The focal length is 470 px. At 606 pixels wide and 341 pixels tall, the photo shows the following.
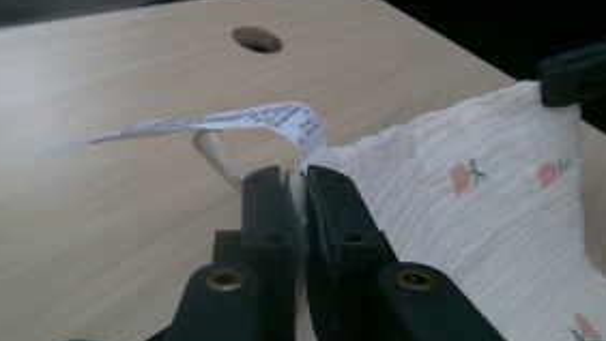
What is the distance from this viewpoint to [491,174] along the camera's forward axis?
0.270 m

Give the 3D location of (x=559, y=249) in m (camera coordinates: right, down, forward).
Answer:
(0.153, 0.048, 0.297)

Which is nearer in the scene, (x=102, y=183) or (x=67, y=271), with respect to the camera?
(x=67, y=271)

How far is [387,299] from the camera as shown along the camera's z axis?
68mm

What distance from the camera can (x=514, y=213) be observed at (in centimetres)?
27.9

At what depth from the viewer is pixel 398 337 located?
0.064m

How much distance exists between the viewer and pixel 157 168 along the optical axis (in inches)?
11.13

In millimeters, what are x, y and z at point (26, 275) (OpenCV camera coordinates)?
(-131, 50, 206)

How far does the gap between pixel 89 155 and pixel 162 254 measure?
0.084m

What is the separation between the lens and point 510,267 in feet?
0.894

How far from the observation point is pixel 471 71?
53.4cm

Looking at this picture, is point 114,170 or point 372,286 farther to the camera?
point 114,170

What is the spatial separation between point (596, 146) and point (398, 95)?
0.208 meters

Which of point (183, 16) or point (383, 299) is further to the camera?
point (183, 16)

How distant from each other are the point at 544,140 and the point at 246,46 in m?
0.257

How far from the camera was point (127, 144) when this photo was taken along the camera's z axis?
28.9 centimetres

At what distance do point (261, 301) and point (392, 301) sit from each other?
0.019 metres
